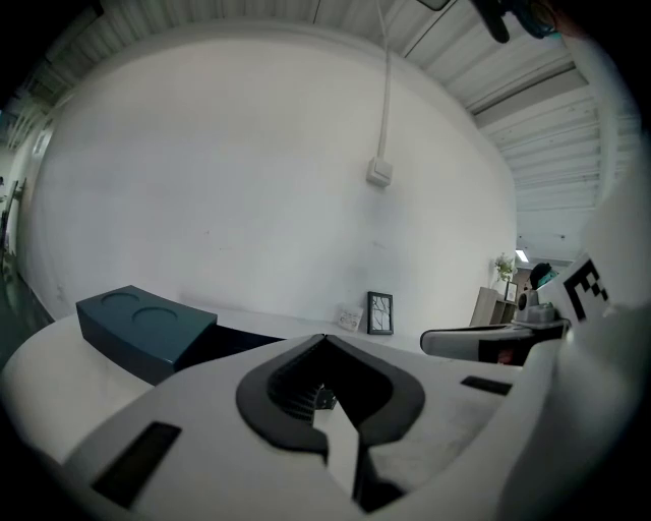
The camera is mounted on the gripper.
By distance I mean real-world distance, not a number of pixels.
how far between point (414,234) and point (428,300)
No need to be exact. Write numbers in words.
Three hundred thirty-six millimetres.
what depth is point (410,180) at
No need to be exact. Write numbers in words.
Five hundred eighty-two millimetres.
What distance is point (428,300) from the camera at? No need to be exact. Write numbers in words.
Six hundred fifty-eight millimetres.
